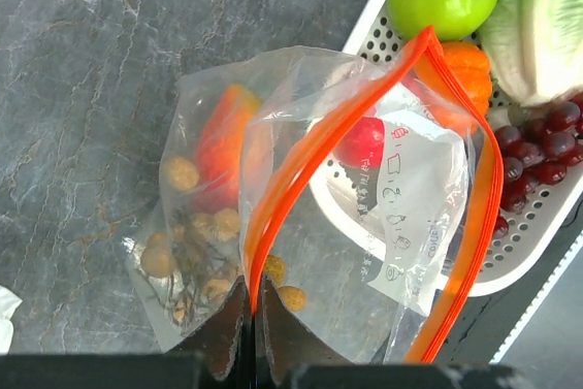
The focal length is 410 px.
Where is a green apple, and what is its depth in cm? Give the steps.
Pixel: (455, 7)
Opposite edges: (388, 11), (490, 11)
Size in pixels = 490 − 388 = 102 px
Physical size ≈ 7.6 cm
Depth = focal length × physical size / size in pixels = 410 × 7.6 / 102 = 30.5 cm
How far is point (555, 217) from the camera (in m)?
0.342
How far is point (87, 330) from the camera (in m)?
0.359
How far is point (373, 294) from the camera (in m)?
0.417
